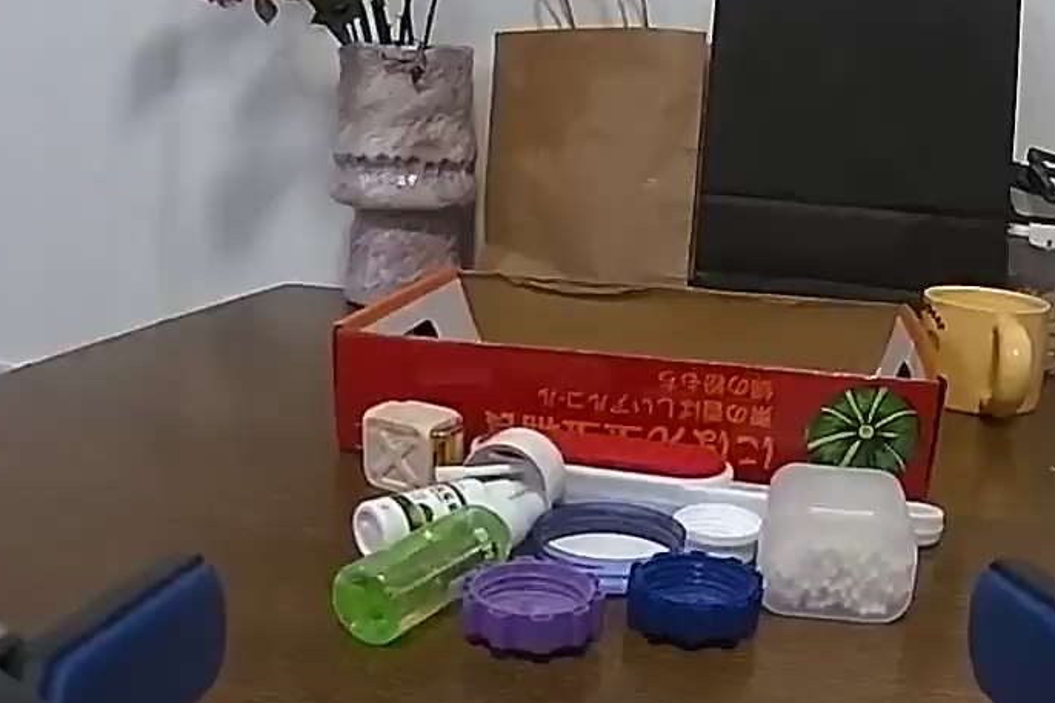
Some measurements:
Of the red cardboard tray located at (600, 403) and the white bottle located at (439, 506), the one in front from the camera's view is the white bottle.
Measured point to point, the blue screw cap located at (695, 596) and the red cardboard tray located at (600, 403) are 7.1 in apart.
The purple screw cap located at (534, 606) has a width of 2.1 in.
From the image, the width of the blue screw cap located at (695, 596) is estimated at 2.0 in.
